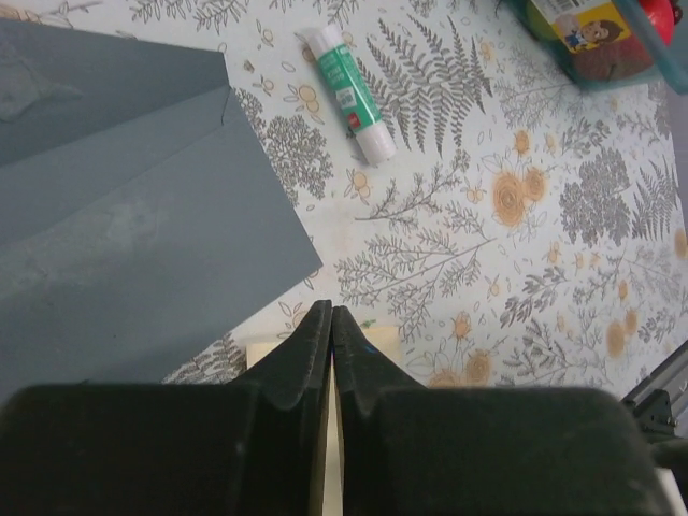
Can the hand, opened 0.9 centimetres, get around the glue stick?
no
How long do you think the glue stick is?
approximately 8.1 centimetres
